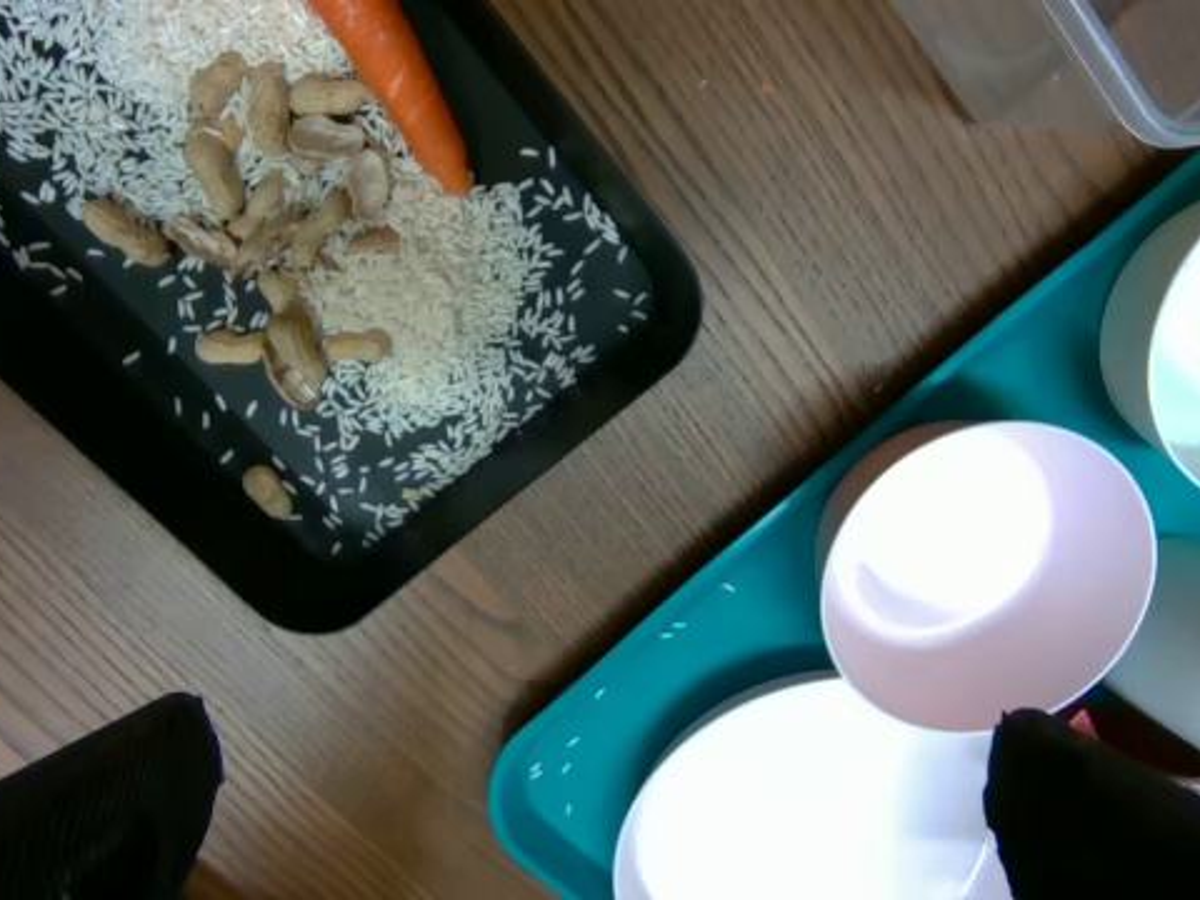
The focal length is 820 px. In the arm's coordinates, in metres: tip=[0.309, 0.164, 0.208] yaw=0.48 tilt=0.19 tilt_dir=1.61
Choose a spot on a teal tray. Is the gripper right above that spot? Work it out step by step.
Teal tray: at (733, 636)
Going straight down, the gripper lands at: (555, 383)
Gap right in the picture ~ 0.073 m
Gap up in the picture ~ -0.105 m
Picture right, in the arm's axes = (cos(yaw), sin(yaw)) = (cos(0.48), sin(0.48)) = (0.887, 0.462)
Picture up, in the arm's axes = (-sin(yaw), cos(yaw)) = (-0.462, 0.887)
Move = gap right * picture right + gap up * picture up = 0.073 * (0.887, 0.462) + (-0.105) * (-0.462, 0.887) = (0.113, -0.059) m
Goal = tip + move = (0.309, 0.164) + (0.113, -0.059) = (0.422, 0.105) m
Length of the move = sqrt(0.113**2 + (-0.059)**2) = 0.127 m
Lined up (within 0.02 m)? 0.127 >= 0.02, so no
